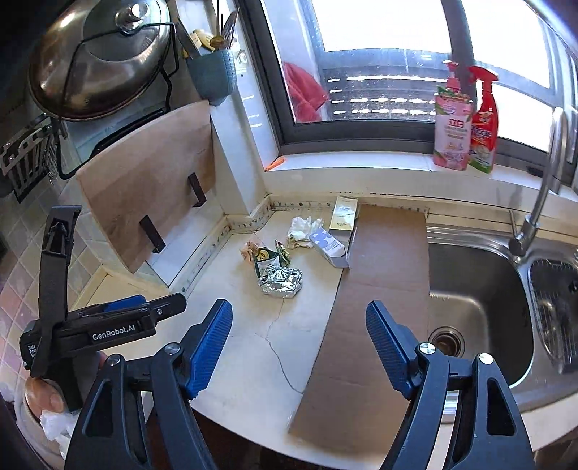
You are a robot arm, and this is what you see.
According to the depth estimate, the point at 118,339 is 12.0 centimetres from the camera.
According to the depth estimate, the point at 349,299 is 38.0 centimetres from the camera.
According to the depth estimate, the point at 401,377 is 6.9 centimetres from the camera.
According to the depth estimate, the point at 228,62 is 34.2 centimetres from the camera.
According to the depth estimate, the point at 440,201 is 45.9 centimetres from the camera.
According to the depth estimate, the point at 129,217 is 30.7 centimetres from the camera.
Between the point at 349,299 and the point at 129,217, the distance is 41.3 centimetres.
